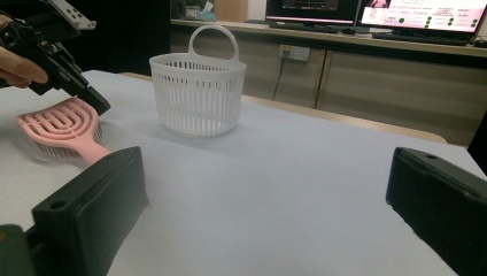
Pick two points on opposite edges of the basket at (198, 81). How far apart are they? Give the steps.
Actual span ~ 12.7 cm
Edges: (154, 89), (243, 75)
Span in the image = sqrt((243 - 154)**2 + (89 - 75)**2) = 90 px
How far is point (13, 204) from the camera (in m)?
0.220
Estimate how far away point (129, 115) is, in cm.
40.7
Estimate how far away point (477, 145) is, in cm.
100.8
